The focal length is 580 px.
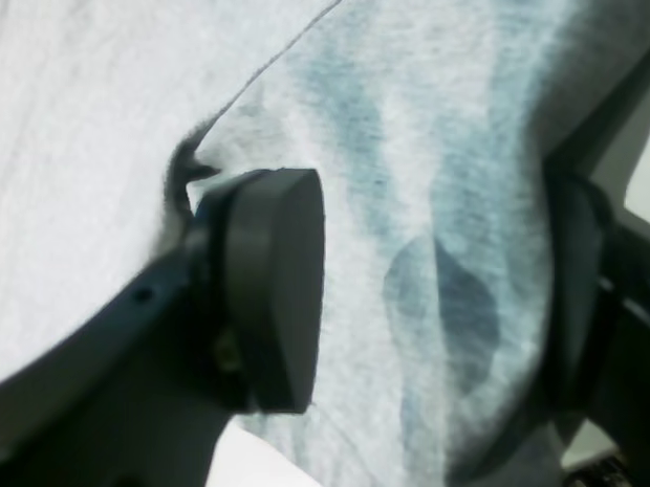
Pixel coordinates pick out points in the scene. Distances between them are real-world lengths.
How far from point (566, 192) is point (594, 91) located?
2.6 centimetres

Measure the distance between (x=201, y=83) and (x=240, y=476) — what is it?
0.490 ft

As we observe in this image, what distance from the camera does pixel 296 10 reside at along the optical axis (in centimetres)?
20.4

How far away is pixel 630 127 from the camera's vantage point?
102 mm

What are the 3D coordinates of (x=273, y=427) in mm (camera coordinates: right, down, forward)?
(-15, 58, 187)

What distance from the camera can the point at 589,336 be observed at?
8.1cm

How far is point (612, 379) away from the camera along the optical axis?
8.0 cm

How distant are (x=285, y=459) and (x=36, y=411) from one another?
128 millimetres

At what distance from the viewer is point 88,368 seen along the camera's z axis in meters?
0.073

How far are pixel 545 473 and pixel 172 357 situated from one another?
69mm

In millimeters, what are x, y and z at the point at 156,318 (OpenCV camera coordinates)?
(-21, 10, 82)

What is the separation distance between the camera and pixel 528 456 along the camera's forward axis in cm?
10.3

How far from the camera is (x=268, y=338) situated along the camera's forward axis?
9.1 cm

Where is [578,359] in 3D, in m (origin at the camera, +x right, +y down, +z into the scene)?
(0.040, 0.019, 0.085)

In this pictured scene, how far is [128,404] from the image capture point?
75 millimetres

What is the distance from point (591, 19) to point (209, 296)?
0.271 ft

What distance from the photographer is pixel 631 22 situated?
0.098 meters
